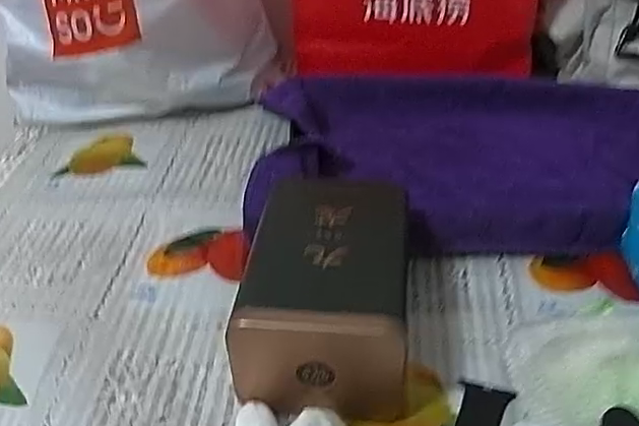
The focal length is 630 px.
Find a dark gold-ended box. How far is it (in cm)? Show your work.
Location: (320, 309)
Edges: (237, 295), (405, 300)
Size in pixels = √((405 − 237)² + (300 − 295)²) = 168 px
True size ≈ 7.5 cm
Depth = focal length × true size ÷ size in pixels = 630 × 7.5 ÷ 168 = 28.1 cm
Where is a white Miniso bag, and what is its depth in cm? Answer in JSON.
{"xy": [122, 2], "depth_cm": 42.8}
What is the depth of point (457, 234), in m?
0.38
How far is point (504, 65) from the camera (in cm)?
55.2
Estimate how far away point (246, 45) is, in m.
0.52
